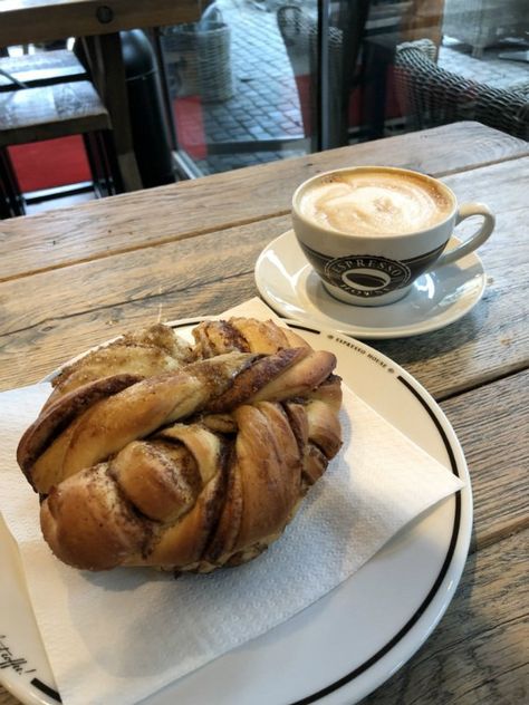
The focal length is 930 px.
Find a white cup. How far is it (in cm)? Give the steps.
Position in the image: (386, 247)
Edge pixels: (304, 249), (493, 224)
Apparent size = √((493 - 304)² + (249 - 224)²) = 191 px
Actual size ≈ 11.7 cm
Distance from the camera = focal length · actual size / apparent size = 930 · 11.7 / 191 = 57.0 cm
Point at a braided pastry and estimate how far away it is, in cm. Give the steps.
Position in the image: (184, 447)
Edge pixels: (41, 505), (338, 385)
Apparent size = √((338 - 41)² + (505 - 385)²) = 320 px
Actual size ≈ 14.2 cm
Distance from the camera = focal length · actual size / apparent size = 930 · 14.2 / 320 = 41.3 cm
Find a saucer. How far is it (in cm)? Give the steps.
Position in the image: (366, 321)
Edge pixels: (257, 286), (475, 303)
Apparent size = √((475 - 257)² + (303 - 286)²) = 219 px
Actual size ≈ 14.1 cm
Distance from the camera = focal length · actual size / apparent size = 930 · 14.1 / 219 = 59.9 cm
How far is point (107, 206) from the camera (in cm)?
76.0
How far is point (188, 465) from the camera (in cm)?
40.7
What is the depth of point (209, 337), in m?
0.473
